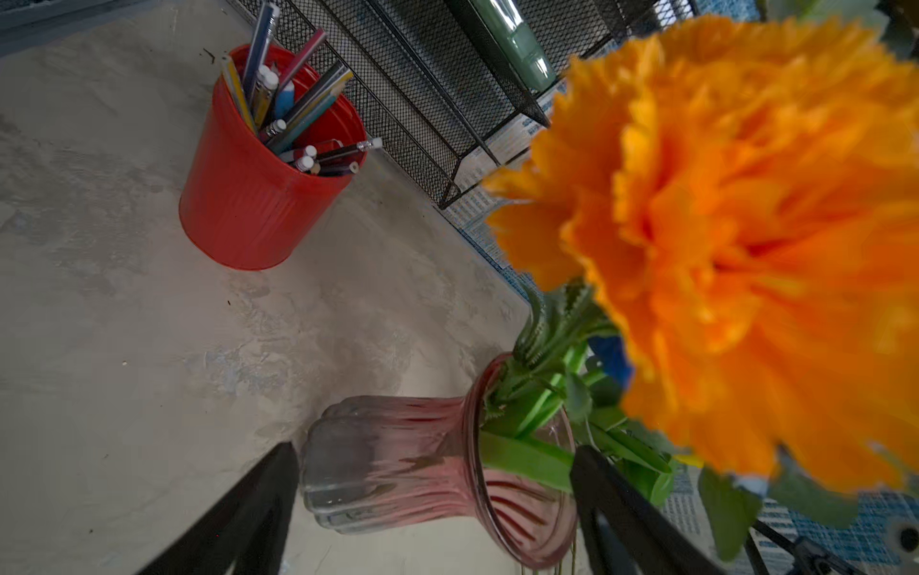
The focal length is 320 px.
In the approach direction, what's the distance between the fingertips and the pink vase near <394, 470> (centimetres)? Approximately 6.6 cm.
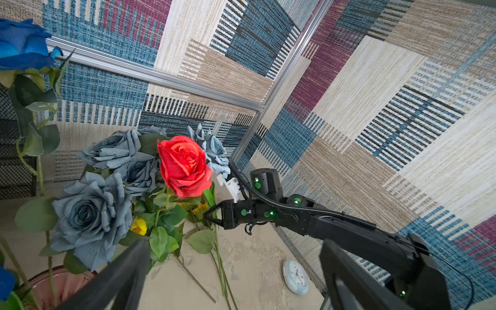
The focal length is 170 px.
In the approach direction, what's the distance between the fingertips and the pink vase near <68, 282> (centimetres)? Approximately 7.8 cm.
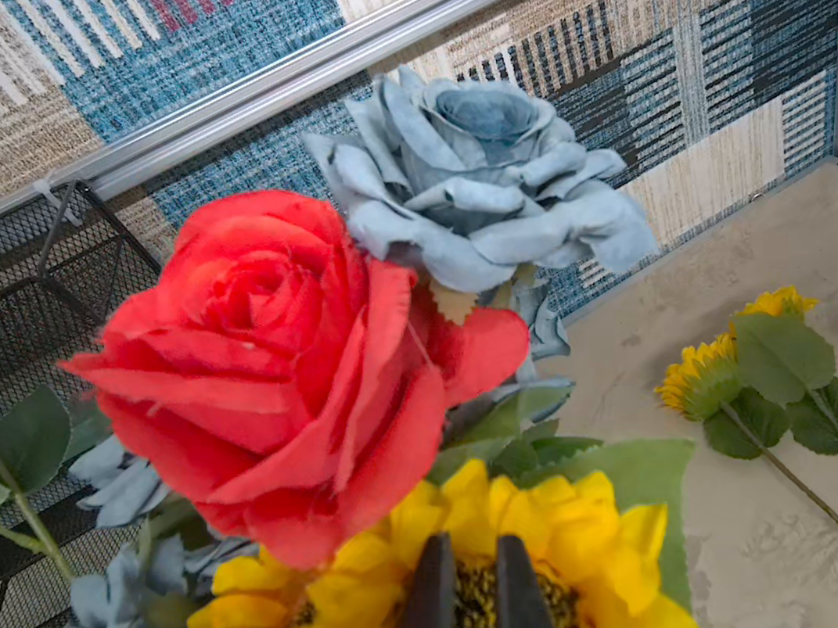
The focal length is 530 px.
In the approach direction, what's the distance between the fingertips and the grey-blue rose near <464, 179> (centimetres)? Approximately 5.2 cm.
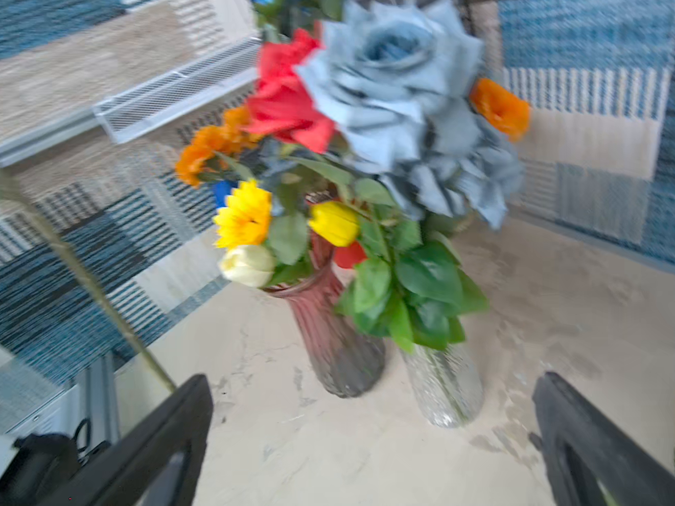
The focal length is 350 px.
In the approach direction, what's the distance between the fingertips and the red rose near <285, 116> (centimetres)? Approximately 13.8 cm.
